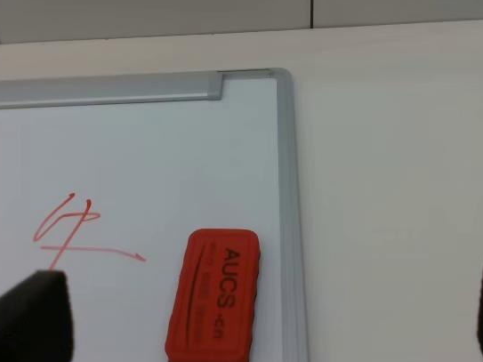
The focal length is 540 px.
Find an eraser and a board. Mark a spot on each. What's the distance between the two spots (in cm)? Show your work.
Eraser: at (214, 296), depth ≈ 38.6 cm
Board: at (152, 154), depth ≈ 52.0 cm
Offset in the image plane ≈ 12.4 cm
Depth offset = 52.0 − 38.6 = 13.4 cm
Total distance = √(offset in the image plane² + depth offset²) = √(12.4² + 13.4²) = 18.3 cm
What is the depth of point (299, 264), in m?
0.43
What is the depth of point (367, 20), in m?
0.65
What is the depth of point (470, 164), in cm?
49.1
